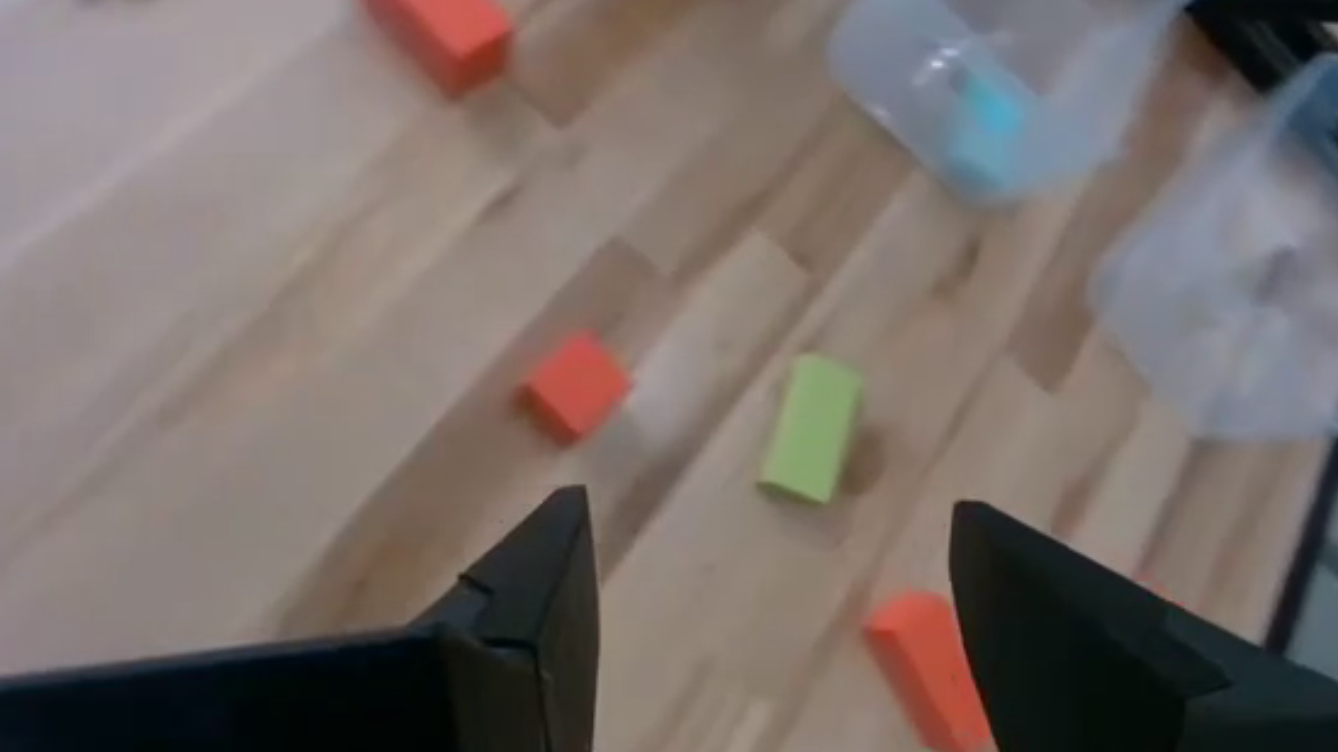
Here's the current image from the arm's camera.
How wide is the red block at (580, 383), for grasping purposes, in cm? About 3.4 cm.
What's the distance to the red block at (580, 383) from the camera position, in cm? About 29.1 cm.
